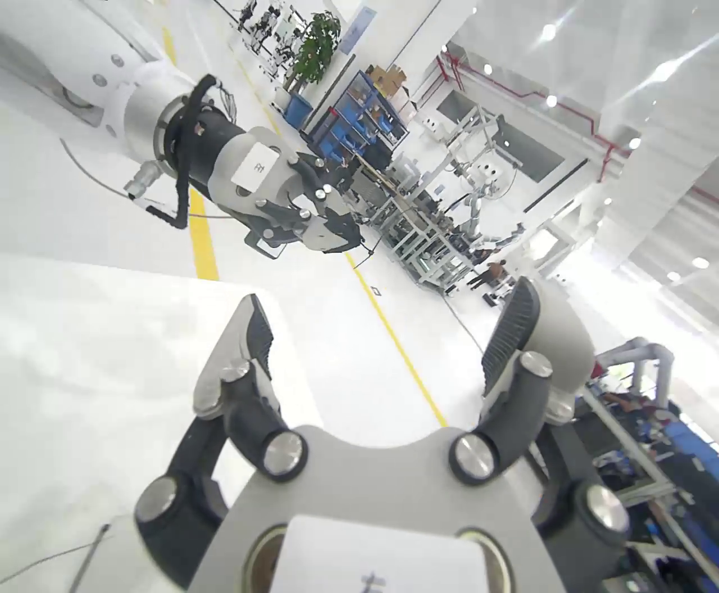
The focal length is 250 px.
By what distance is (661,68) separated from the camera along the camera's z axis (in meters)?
3.18

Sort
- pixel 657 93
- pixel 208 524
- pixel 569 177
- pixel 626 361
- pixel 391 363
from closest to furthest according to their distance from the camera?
pixel 208 524, pixel 391 363, pixel 626 361, pixel 657 93, pixel 569 177

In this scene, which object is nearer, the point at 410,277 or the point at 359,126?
the point at 410,277

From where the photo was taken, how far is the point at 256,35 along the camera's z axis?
5.71m

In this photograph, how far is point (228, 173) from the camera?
0.637 ft

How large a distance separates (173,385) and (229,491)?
0.503ft

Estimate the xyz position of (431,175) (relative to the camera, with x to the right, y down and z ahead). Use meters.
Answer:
(0.896, -1.811, 4.424)

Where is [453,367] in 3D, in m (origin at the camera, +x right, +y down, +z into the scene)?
(0.845, 1.053, 2.908)

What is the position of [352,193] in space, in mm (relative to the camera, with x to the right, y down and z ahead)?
(-545, -1590, 4728)

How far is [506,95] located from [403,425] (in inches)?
279.51

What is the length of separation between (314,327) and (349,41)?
5.46m

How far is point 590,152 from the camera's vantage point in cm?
502.0

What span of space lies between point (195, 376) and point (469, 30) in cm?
757.0

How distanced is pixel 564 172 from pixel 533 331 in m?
7.01

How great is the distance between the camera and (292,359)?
0.51 m

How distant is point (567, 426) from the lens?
0.07m

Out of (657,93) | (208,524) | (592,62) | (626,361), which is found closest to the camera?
(208,524)

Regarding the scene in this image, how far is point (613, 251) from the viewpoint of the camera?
5601mm

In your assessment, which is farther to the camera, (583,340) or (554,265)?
(554,265)

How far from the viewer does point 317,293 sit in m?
2.00

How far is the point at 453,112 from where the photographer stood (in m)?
6.25

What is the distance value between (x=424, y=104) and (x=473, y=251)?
455.4 centimetres

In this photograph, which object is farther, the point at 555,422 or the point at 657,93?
the point at 657,93
